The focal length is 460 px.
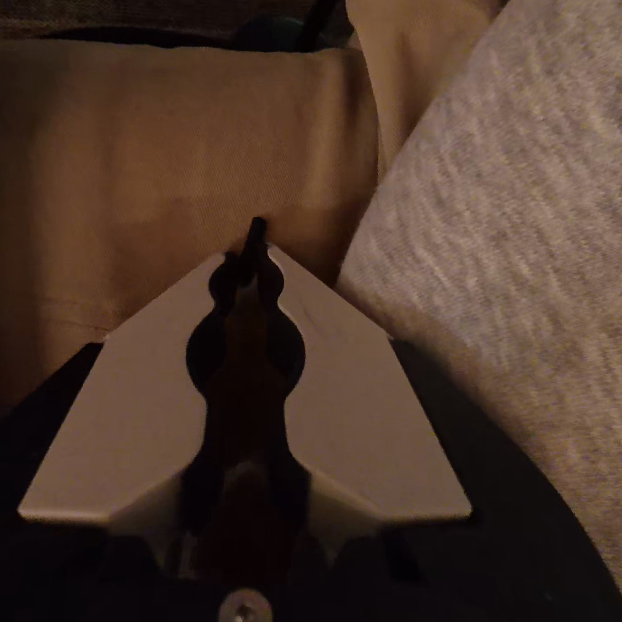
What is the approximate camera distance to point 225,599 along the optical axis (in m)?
0.05

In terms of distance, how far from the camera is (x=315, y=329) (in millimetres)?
101

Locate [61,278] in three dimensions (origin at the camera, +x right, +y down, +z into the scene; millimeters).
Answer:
(-71, -9, 121)

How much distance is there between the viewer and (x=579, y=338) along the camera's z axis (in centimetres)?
8.0

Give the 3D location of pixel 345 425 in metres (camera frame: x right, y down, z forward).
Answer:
(0.005, 0.020, 0.080)

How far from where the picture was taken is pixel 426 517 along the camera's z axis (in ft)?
0.22

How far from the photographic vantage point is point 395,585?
56 mm

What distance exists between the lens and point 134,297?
127 mm

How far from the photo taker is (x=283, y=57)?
17.2 cm

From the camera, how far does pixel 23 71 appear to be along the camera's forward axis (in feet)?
0.43

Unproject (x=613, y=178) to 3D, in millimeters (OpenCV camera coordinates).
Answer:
(47, -21, 79)

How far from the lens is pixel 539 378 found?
0.08 m
